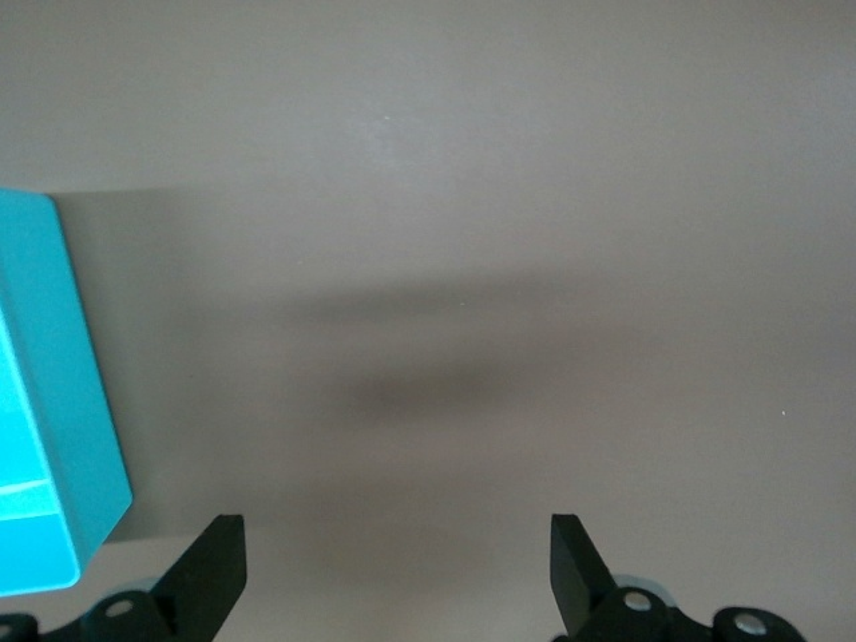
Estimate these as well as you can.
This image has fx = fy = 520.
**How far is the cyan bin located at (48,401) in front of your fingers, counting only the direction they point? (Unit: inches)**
9.4 inches

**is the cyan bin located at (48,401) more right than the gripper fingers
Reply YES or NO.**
NO

